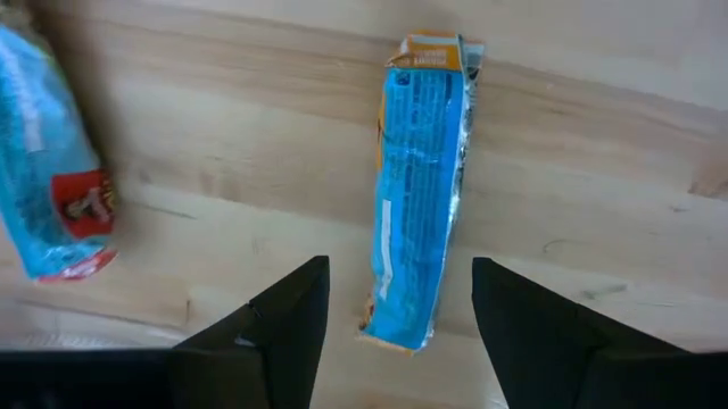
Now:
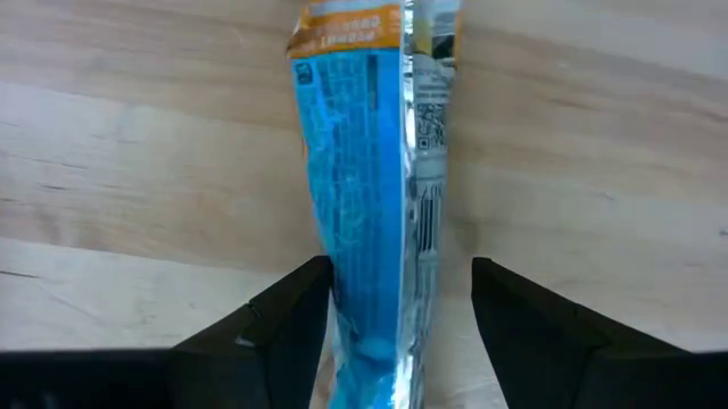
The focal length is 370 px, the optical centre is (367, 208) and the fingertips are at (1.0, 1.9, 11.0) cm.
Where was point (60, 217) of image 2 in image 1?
[215, 178]
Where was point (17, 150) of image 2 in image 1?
[196, 133]
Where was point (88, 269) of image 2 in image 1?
[227, 215]
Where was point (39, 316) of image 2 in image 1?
[190, 245]
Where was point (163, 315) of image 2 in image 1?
[268, 249]
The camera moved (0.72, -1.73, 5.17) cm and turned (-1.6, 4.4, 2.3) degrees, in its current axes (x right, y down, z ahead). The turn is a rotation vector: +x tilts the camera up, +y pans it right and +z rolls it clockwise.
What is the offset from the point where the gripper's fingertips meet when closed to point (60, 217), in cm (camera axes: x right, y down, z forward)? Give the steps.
Same point in image 1: (215, 178)
Lens distortion: small
With the camera's turn undone = (215, 178) rotated by (1.6, -4.4, -2.3) degrees = (179, 173)
Parallax in x = 179 − 60 = 119 px
Pixels from centre = 179 − 367 = -188 px
Depth = (focal length × move right − pixels from centre × move ahead) / parallax = (370 × 0.72 − (-188) × 5.17) / 119 = (266.4 − (-971.96)) / 119 = 1238.36 / 119 = 10.4 cm
Right of the camera = (x − centre x) × depth / focal length = (60 − 367) × 10.4 / 370 = -8.6 cm
Down from the camera = (y − centre y) × depth / focal length = (217 − 208) × 10.4 / 370 = 0.3 cm
From the fingertips = (right, down, depth) − fingertips = (-8.6, 0.3, 10.4) − (1.0, 1.9, 11.0) = (-9.6, -1.6, -0.6) cm
Between the fingers? no
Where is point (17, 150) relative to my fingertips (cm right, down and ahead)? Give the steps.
Same point in image 1: (196, 133)
Lens distortion: small
With the camera's turn undone = (196, 133) rotated by (1.6, -4.4, -2.3) degrees = (156, 127)
Parallax in x = 156 − 17 = 139 px
Pixels from centre = 156 − 367 = -211 px
Depth = (focal length × move right − pixels from centre × move ahead) / parallax = (370 × 0.72 − (-211) × 5.17) / 139 = (266.4 − (-1090.87)) / 139 = 1357.27 / 139 = 9.8 cm
Right of the camera ≈ -9.4 cm
Down from the camera ≈ -1.5 cm
From the fingertips = (right, down, depth) − fingertips = (-9.4, -1.5, 9.8) − (1.0, 1.9, 11.0) = (-10.4, -3.4, -1.2) cm
Between the fingers? no
